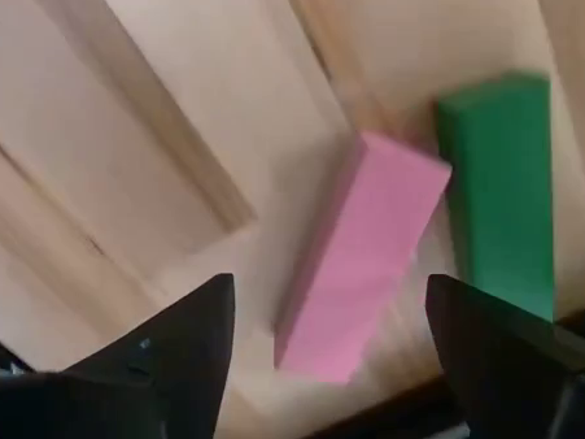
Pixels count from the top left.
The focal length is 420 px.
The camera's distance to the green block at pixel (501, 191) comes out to 11.0 centimeters.
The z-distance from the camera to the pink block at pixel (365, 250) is 11.8 centimeters.
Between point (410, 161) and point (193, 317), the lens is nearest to point (193, 317).
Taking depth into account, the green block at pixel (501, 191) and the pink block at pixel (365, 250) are 3.9 centimeters apart.
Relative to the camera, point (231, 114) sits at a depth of 11.3 centimeters.
